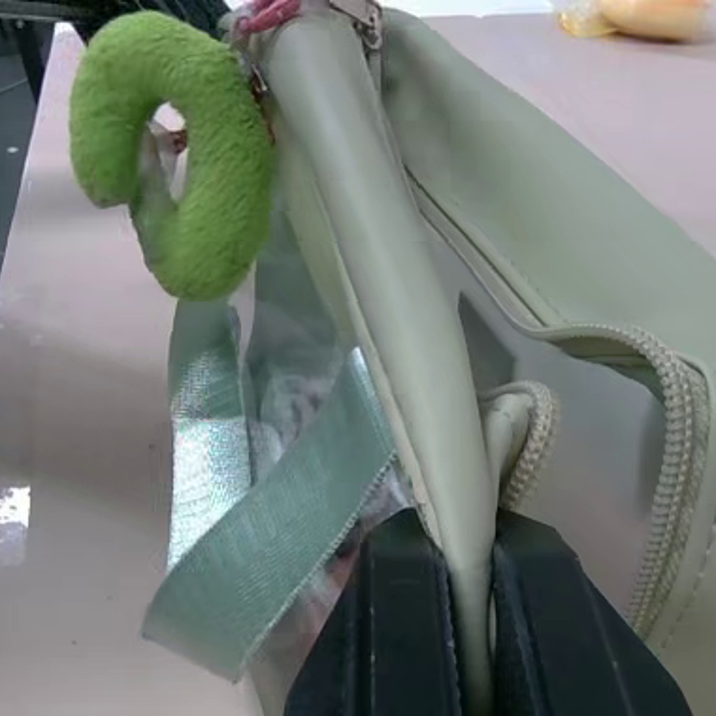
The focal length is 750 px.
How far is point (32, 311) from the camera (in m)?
0.36
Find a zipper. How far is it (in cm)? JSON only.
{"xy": [626, 349], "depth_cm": 9.6}
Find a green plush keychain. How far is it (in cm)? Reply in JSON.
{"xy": [146, 61], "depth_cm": 14.0}
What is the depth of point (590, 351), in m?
0.10
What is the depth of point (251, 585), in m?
0.11
